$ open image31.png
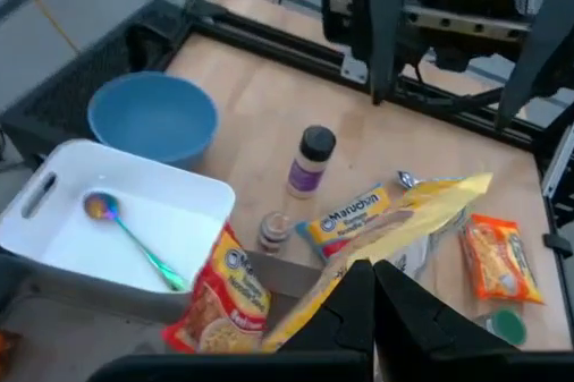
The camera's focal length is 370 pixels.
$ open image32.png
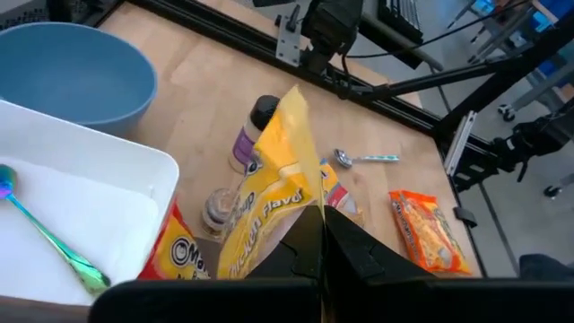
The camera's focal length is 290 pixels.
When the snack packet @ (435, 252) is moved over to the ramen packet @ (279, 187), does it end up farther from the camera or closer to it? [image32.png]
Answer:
Closer
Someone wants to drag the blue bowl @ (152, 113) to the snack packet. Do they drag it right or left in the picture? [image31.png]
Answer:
Right
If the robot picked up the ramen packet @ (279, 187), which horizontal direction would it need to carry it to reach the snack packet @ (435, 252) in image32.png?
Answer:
Right
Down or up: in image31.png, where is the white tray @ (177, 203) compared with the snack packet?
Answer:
Up
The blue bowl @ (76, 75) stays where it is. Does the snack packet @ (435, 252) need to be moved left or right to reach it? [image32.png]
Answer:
Left
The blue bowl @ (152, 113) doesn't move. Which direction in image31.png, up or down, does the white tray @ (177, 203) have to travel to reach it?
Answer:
Up
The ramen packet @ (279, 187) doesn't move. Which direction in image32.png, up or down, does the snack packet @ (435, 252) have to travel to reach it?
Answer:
Up
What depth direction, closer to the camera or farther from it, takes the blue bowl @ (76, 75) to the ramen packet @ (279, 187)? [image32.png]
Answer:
Closer
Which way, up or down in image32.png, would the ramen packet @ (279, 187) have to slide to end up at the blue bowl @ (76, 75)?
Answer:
Up
